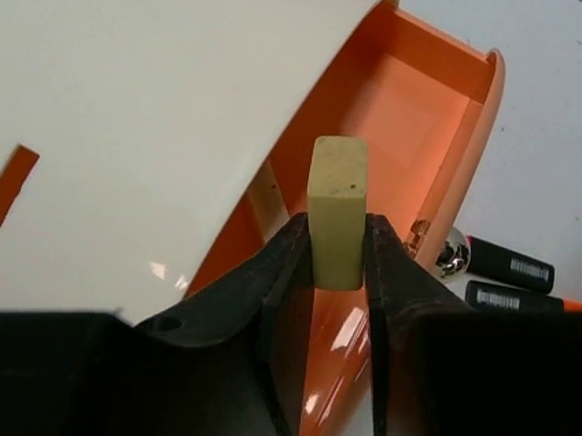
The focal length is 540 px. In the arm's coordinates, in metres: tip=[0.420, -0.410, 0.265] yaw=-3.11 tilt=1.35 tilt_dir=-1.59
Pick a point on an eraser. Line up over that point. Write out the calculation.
Eraser: pixel (338, 191)
Going straight down, the gripper lands at: (339, 226)
Error right in the image ~ -0.005 m
Error up in the image ~ -0.003 m
Image right, in the arm's axes = (cos(yaw), sin(yaw)) = (cos(-3.11), sin(-3.11)) = (-1.000, -0.032)
Image up, in the arm's axes = (-sin(yaw), cos(yaw)) = (0.032, -1.000)
Move = error right * image right + error up * image up = -0.005 * (-1.000, -0.032) + (-0.003) * (0.032, -1.000) = (0.005, 0.003) m
Goal = tip + move = (0.420, -0.410) + (0.005, 0.003) = (0.425, -0.407) m
Length of the move = sqrt(0.005**2 + 0.003**2) = 0.006 m
Lined up to begin with (within 0.02 m)? 0.006 < 0.02, so yes
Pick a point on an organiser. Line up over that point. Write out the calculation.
Organiser: pixel (110, 37)
Going straight down, the gripper lands at: (339, 226)
Error right in the image ~ -0.069 m
Error up in the image ~ 0.048 m
Image right, in the arm's axes = (cos(yaw), sin(yaw)) = (cos(-3.11), sin(-3.11)) = (-1.000, -0.032)
Image up, in the arm's axes = (-sin(yaw), cos(yaw)) = (0.032, -1.000)
Move = error right * image right + error up * image up = -0.069 * (-1.000, -0.032) + 0.048 * (0.032, -1.000) = (0.071, -0.046) m
Goal = tip + move = (0.420, -0.410) + (0.071, -0.046) = (0.491, -0.456) m
Length of the move = sqrt(0.071**2 + (-0.046)**2) = 0.085 m
Lined up to begin with (within 0.02 m)? 0.085 >= 0.02, so no
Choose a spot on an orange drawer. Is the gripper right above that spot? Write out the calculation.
Orange drawer: pixel (413, 100)
Going straight down, the gripper lands at: (339, 226)
Error right in the image ~ 0.044 m
Error up in the image ~ 0.088 m
Image right, in the arm's axes = (cos(yaw), sin(yaw)) = (cos(-3.11), sin(-3.11)) = (-1.000, -0.032)
Image up, in the arm's axes = (-sin(yaw), cos(yaw)) = (0.032, -1.000)
Move = error right * image right + error up * image up = 0.044 * (-1.000, -0.032) + 0.088 * (0.032, -1.000) = (-0.041, -0.089) m
Goal = tip + move = (0.420, -0.410) + (-0.041, -0.089) = (0.379, -0.499) m
Length of the move = sqrt((-0.041)**2 + (-0.089)**2) = 0.098 m
Lined up (within 0.02 m)? 0.098 >= 0.02, so no
